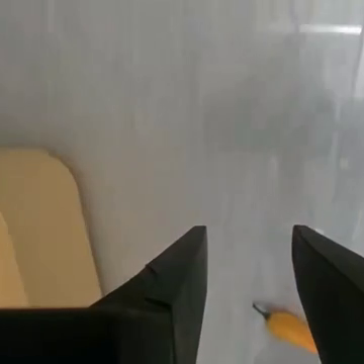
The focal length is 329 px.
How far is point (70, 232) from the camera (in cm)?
21.1
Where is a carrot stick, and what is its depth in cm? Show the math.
Position in the image: (288, 327)
Endpoints: (280, 339), (291, 313)
Span in pixels = sqrt((291 - 280)**2 + (339 - 313)**2) = 28 px
Real span ~ 1.9 cm
Distance from the camera = focal length * real span / span in pixels = 329 * 1.9 / 28 = 22.3 cm
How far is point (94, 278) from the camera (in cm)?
24.3
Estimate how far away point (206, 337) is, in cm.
25.7
